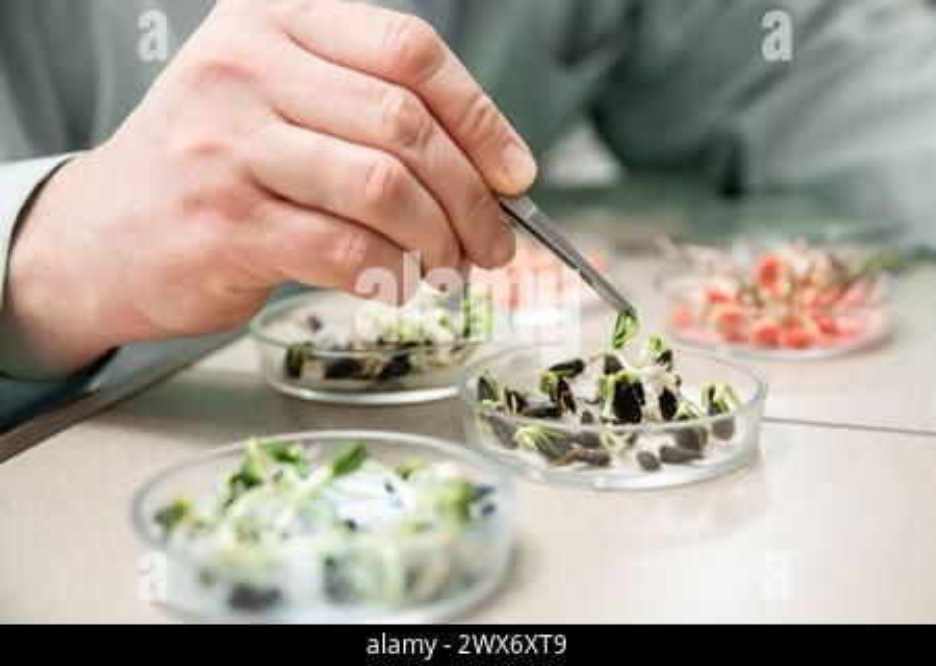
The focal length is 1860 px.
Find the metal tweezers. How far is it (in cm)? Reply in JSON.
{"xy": [562, 248], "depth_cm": 58.8}
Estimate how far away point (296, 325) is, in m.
0.68
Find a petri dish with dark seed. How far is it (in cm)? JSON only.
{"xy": [614, 415], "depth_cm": 56.7}
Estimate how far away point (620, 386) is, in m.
0.57
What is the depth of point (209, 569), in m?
0.47
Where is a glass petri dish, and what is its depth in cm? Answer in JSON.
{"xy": [365, 556], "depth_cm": 46.4}
